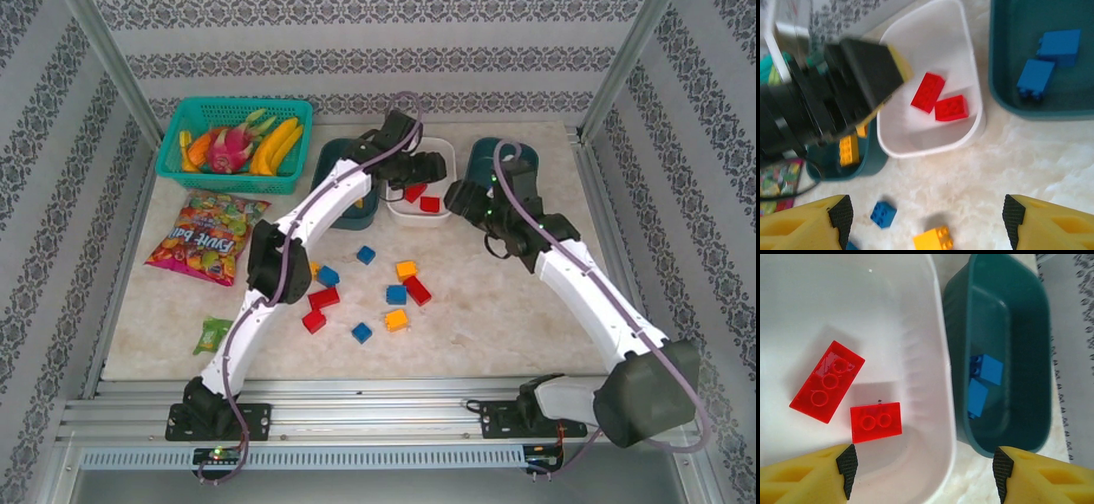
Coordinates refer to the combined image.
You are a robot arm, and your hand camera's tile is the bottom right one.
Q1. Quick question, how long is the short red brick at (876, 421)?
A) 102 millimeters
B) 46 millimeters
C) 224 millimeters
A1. B)

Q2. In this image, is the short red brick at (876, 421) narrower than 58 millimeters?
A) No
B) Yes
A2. B)

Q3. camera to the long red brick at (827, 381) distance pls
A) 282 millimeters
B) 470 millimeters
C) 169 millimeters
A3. C)

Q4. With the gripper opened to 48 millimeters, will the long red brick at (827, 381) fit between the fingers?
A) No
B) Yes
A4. B)

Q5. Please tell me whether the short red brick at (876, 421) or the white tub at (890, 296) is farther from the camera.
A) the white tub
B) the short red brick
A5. A)

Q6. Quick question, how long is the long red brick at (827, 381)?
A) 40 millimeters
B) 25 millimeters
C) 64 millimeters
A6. C)

